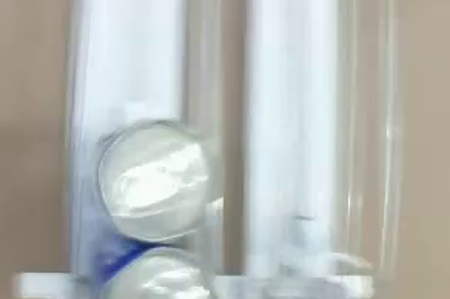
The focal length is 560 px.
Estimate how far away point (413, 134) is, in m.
0.41
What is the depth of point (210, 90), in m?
0.37
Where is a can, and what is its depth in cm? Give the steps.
Position in the image: (156, 170)
Edges: (154, 120), (154, 241)
Apparent size = 241 − 120 = 121 px
Physical size ≈ 5.0 cm
Distance from the camera = focal length × physical size / apparent size = 560 × 5.0 / 121 = 23.1 cm
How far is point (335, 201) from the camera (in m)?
0.40
